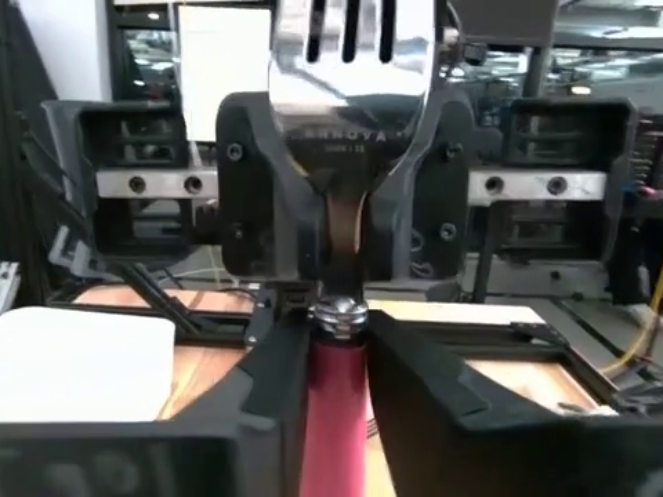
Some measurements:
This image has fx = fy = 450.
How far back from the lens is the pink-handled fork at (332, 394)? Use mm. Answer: around 100 mm
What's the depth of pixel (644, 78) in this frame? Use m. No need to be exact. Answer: around 3.48 m
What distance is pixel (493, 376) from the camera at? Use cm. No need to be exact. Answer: around 59 cm
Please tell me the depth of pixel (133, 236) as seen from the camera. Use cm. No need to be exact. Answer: around 16 cm
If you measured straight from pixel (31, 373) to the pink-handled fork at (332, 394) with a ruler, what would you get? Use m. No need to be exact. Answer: around 0.53 m
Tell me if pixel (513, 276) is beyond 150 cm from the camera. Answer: yes
